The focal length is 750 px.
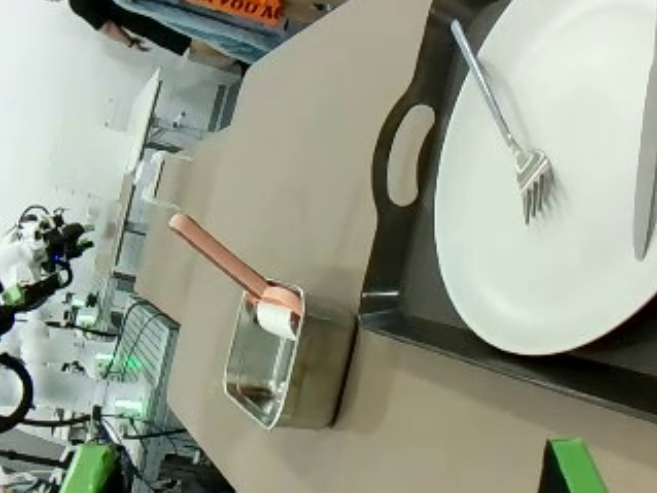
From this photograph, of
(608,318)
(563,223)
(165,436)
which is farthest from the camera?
(165,436)

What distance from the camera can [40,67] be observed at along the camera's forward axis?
14.679 feet

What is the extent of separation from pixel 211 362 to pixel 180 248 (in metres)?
1.391

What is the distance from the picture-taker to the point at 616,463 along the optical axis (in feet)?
1.128

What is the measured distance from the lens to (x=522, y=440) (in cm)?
41.5

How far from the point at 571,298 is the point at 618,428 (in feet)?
0.244

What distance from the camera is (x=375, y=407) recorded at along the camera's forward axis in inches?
22.83

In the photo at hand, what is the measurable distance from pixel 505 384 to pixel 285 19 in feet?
10.232

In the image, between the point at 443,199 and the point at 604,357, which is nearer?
the point at 604,357

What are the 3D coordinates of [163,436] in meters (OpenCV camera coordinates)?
(-0.489, 0.558, 2.128)

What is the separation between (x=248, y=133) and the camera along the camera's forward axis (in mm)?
1158

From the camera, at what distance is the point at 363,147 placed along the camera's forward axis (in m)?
0.728

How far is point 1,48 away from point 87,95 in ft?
2.160

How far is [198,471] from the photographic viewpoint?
2.362 m

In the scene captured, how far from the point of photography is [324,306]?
2.068ft

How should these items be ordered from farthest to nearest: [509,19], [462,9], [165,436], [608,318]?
[165,436], [462,9], [509,19], [608,318]

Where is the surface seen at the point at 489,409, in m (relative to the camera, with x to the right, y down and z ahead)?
(0.100, 0.101, 0.450)

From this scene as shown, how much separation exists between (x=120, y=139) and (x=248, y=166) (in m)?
3.855

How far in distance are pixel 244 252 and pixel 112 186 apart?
12.829 feet

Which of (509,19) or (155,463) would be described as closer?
(509,19)

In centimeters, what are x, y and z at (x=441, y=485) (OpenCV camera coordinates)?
(7.4, 15.7, 47.2)

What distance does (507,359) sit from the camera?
0.432 m

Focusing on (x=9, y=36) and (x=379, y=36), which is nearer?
(x=379, y=36)
